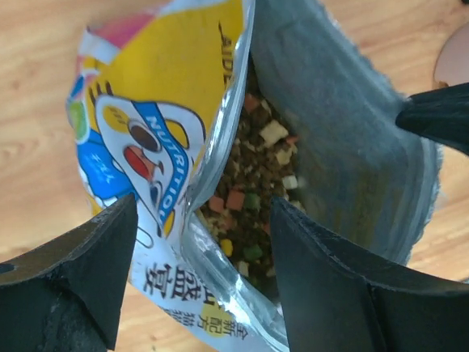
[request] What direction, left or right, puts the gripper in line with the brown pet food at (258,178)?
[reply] right
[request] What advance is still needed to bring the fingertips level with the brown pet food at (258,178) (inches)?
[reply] 3.6
